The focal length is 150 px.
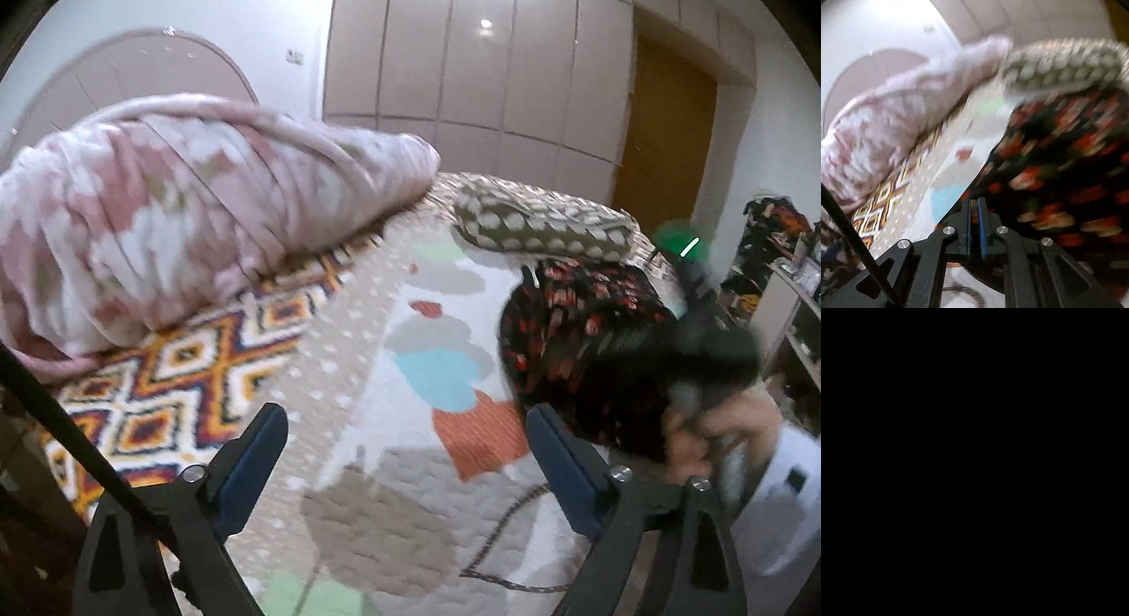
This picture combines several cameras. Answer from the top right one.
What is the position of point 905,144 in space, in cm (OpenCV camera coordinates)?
(-24.5, -3.7, 47.1)

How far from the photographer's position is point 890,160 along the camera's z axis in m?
0.466

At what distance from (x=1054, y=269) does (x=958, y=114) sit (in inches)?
21.08

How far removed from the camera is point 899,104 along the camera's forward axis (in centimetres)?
40.7

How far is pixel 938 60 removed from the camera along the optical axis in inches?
18.86

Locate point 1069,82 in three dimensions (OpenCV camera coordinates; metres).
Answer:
(0.271, -0.211, 0.316)

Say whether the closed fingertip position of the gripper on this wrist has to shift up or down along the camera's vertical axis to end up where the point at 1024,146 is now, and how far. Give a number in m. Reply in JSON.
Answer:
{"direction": "up", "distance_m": 0.053}

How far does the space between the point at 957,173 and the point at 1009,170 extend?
18.5cm

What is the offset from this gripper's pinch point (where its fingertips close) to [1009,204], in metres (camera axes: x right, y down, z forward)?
(0.034, 0.002, 0.000)

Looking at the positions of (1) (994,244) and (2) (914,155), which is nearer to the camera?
(1) (994,244)

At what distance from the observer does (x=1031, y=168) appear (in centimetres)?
13.3

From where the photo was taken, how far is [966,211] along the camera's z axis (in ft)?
0.320

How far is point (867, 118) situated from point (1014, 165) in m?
0.470

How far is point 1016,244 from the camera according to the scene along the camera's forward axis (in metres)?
0.061

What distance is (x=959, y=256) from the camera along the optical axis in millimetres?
61

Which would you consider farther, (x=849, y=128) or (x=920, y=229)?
(x=849, y=128)

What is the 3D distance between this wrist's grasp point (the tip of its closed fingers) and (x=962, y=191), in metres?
0.149

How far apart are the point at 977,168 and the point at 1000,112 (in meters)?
0.193

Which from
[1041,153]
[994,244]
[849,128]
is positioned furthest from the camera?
[849,128]

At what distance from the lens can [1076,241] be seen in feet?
0.251

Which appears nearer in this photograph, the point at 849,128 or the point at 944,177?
the point at 944,177

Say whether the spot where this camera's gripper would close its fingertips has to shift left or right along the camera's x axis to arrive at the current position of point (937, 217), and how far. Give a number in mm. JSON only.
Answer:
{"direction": "left", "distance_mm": 69}

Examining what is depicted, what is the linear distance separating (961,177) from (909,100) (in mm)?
316

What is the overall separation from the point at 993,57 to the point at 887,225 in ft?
2.834

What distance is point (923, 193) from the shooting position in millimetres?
315

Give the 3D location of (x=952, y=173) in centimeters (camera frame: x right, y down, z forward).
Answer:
(-5.0, 4.3, 31.8)

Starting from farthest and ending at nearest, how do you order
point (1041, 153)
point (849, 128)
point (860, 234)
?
1. point (849, 128)
2. point (860, 234)
3. point (1041, 153)
